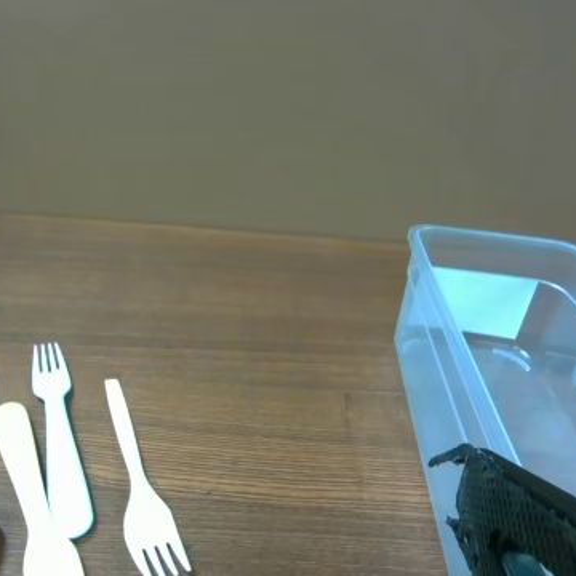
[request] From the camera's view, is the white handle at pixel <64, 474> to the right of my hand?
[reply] No
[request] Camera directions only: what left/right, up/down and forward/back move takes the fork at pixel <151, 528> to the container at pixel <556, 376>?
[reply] 303 mm right; 55 mm up; 138 mm forward
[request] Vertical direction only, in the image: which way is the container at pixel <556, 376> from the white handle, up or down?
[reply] Up
